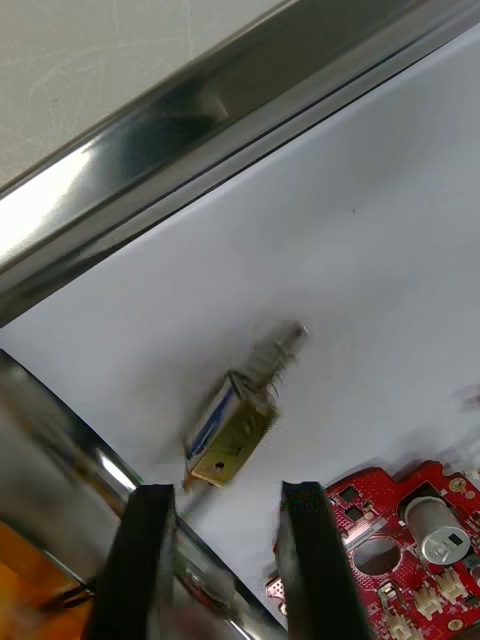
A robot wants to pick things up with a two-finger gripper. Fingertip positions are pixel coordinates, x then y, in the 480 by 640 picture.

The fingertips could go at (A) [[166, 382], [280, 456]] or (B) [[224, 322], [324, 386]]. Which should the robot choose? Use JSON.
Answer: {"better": "A", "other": "misses"}

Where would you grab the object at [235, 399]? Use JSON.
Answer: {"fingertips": [[173, 394], [268, 453]]}

